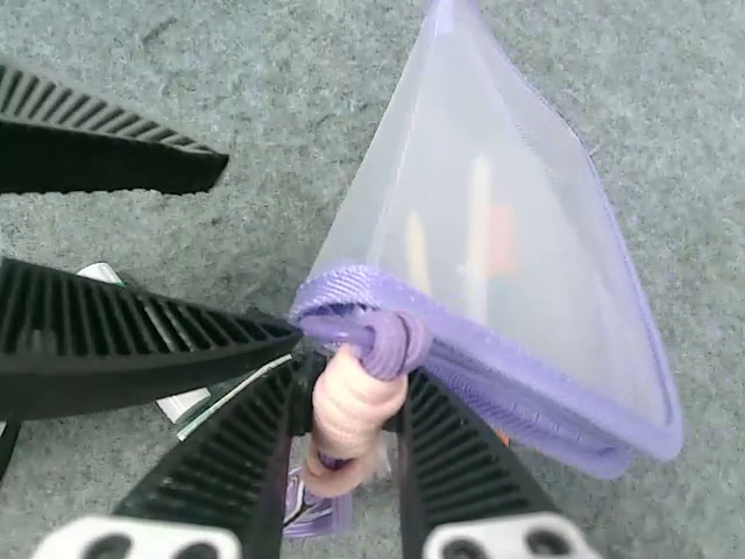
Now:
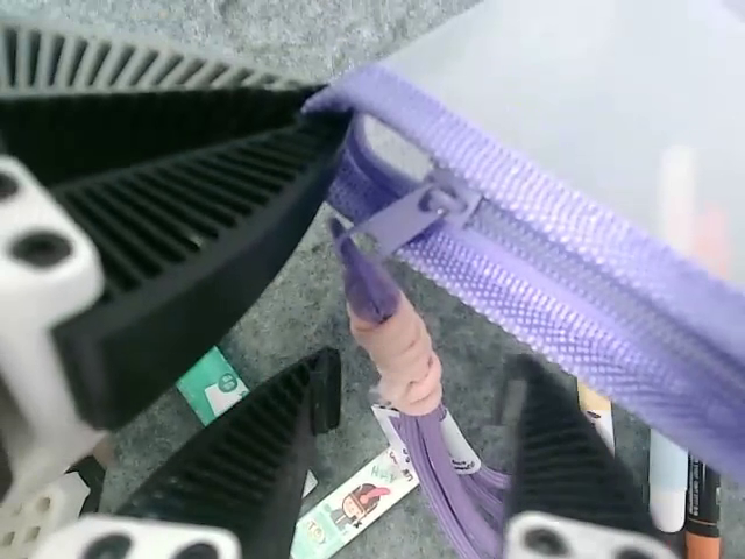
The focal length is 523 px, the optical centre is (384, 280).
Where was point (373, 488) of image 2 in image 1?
hidden
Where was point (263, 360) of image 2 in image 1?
hidden
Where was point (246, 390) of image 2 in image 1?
hidden
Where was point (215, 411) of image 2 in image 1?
hidden
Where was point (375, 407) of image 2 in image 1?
hidden
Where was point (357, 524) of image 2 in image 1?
hidden
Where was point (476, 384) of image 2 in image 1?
hidden
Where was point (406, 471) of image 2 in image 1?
hidden
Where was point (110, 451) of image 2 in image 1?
hidden
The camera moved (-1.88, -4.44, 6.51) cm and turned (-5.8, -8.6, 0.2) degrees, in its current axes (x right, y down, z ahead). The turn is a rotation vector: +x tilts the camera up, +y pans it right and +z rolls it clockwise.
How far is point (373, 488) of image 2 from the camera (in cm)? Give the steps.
Same point in image 1: hidden, so can't triangulate
Depth ≈ 18.1 cm
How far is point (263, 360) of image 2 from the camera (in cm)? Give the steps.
Same point in image 1: hidden, so can't triangulate
Depth ≈ 20.5 cm
